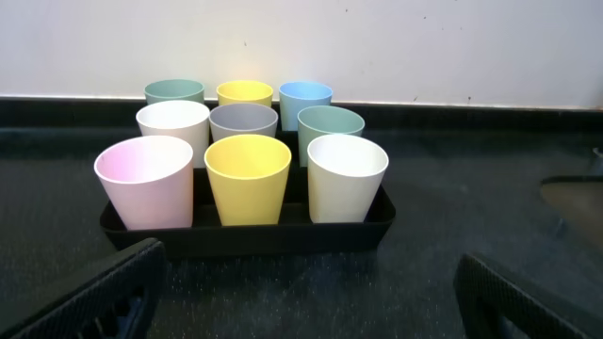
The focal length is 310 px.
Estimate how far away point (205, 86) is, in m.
0.454
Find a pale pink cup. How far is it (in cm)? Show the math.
Position in the image: (143, 168)
Endpoints: (143, 137), (143, 229)
Apparent size = 229 - 137 = 92 px
True size ≈ 8.3 cm
Distance from the camera = focal length · true size / apparent size = 310 · 8.3 / 92 = 28.0 cm
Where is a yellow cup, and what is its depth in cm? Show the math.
Position in the image: (248, 158)
Endpoints: (246, 134), (250, 225)
Apparent size = √((250 - 246)² + (225 - 134)²) = 91 px
True size ≈ 8.4 cm
Distance from the camera = focal length · true size / apparent size = 310 · 8.4 / 91 = 28.6 cm
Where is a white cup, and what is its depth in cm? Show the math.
Position in the image: (349, 163)
Endpoints: (347, 135), (349, 222)
Apparent size = √((349 - 347)² + (222 - 135)²) = 87 px
True size ≈ 8.5 cm
Distance from the camera = focal length · true size / apparent size = 310 · 8.5 / 87 = 30.3 cm
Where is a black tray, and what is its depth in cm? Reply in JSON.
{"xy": [292, 236], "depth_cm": 26.6}
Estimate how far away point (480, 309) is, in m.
0.084
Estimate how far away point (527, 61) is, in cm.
50.8
